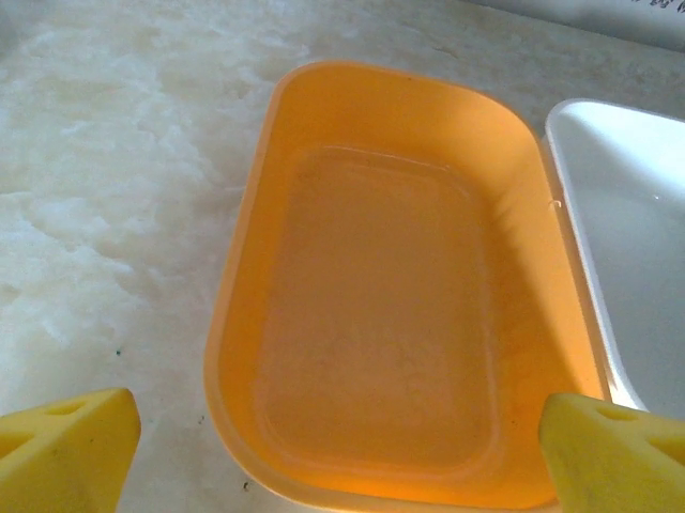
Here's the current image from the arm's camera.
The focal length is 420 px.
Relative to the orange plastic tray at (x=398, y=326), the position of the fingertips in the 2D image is lower.
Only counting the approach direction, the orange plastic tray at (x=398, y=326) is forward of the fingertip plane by 5.1 in.
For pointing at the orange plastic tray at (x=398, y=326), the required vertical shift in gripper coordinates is down.
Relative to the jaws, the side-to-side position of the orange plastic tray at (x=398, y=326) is 1.3 in right.
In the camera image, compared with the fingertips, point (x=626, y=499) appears lower.
